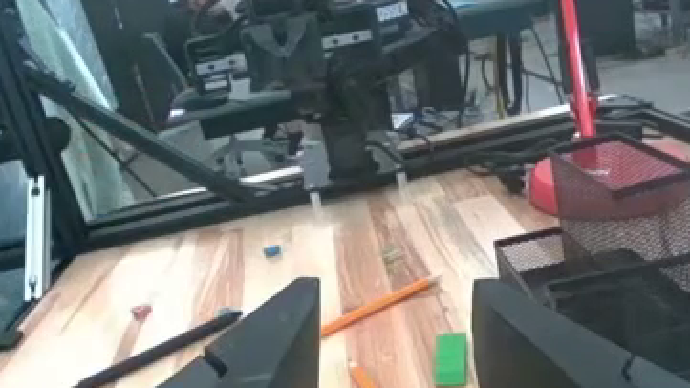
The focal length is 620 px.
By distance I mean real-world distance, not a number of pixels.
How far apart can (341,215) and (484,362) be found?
60.2 centimetres

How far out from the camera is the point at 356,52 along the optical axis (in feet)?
1.983

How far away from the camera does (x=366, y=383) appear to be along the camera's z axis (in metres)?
0.402

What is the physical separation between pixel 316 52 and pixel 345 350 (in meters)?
0.280

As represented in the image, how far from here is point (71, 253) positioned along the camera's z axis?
76.6 centimetres

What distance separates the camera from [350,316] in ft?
1.580

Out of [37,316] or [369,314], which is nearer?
[369,314]

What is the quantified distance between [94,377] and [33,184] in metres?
0.345

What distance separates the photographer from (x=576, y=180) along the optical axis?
442 mm

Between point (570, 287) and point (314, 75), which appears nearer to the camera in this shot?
point (570, 287)

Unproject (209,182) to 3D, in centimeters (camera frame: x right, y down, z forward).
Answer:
(-16.6, -1.4, 75.8)

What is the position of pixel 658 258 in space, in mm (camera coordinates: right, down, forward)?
(204, 42, 405)

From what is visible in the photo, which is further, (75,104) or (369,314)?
(75,104)

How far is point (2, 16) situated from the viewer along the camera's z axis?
68.1cm

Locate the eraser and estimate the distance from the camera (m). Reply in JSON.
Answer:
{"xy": [450, 358], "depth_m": 0.410}

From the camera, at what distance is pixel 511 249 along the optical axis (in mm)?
487

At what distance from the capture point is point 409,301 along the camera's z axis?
1.621 feet
